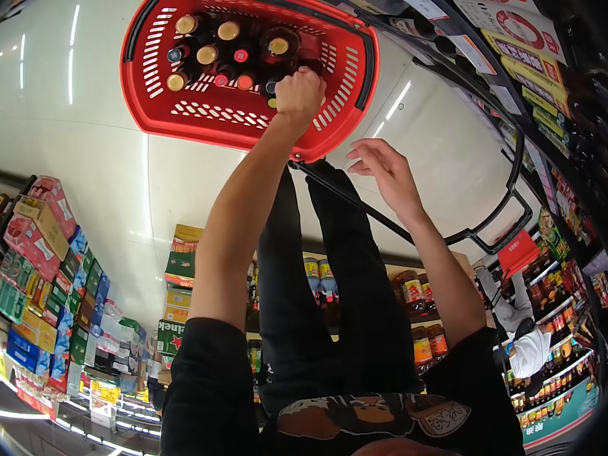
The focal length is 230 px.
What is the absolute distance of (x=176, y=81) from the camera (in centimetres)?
35.4

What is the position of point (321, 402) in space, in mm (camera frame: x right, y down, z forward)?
(26, 226, 239)

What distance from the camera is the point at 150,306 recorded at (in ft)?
5.601

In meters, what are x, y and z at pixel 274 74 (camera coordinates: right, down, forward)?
(-0.059, -0.335, 0.426)

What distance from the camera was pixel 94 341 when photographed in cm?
102.7

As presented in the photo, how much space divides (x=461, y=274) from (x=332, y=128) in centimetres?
37.2

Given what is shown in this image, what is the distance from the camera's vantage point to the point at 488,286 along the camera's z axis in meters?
1.602

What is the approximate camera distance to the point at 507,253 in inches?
53.47

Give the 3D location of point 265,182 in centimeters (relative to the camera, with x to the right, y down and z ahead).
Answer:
(-5.0, -5.9, 29.8)

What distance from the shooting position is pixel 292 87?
13.39 inches

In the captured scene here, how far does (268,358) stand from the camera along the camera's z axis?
18.43 inches

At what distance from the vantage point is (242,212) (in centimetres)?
26.9

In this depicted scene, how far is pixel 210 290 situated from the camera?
231 millimetres

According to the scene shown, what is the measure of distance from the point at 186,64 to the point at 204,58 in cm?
9.7
